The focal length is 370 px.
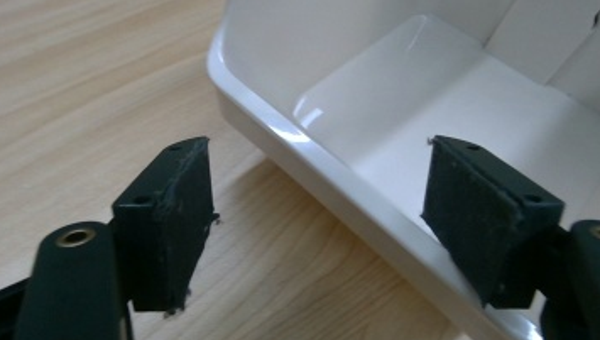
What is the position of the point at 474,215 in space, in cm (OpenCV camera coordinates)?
(3.8, 1.0, 8.0)

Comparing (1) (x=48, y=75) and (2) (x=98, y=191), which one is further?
(1) (x=48, y=75)

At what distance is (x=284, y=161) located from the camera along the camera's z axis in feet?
0.368

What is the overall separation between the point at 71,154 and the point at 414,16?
0.197m

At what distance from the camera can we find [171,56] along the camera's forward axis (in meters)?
0.192

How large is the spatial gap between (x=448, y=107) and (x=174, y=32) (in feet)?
0.498

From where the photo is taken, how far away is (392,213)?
3.64 inches

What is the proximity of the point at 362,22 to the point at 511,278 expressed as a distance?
0.149 meters

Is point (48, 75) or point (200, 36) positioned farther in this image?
point (200, 36)

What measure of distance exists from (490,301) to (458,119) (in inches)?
4.99

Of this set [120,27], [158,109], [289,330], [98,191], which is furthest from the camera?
[120,27]

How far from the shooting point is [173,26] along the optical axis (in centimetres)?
20.5

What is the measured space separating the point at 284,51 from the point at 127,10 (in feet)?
0.378

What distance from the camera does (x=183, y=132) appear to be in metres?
0.167

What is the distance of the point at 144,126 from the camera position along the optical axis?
0.167 metres

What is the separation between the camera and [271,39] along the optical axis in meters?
0.143

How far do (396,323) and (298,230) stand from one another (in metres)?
0.049

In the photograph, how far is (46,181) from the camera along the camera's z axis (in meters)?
0.147

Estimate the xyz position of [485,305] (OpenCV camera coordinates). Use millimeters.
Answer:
(38, 28, 75)

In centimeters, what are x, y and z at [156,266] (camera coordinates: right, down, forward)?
(-2.9, 1.9, 7.3)

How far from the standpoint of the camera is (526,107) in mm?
189

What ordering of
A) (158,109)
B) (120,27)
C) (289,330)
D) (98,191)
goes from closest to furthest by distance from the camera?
(289,330), (98,191), (158,109), (120,27)

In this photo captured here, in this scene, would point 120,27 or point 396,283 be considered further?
point 120,27
